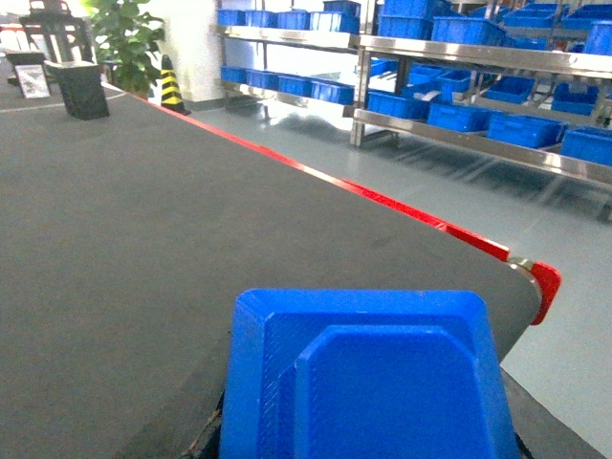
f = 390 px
(1) Camera-to-spot at (155, 343) range?
(A) 0.18 meters
(B) 0.77 meters
(C) 0.37 meters
Solution: C
(2) The black bin located at (79, 88) nearer to the lens than the spot at (408, 408)?
(A) No
(B) Yes
Solution: A
(3) What is the distance between the black bin located at (79, 88) and the spot at (383, 333), measured point to point?
(A) 5.29 meters
(B) 11.04 meters
(C) 2.53 meters
(D) 1.21 meters
Solution: D
(4) Quick one: depth of the spot at (413, 341)?
(A) 0.12 meters
(B) 0.03 meters
(C) 0.06 meters
Solution: C
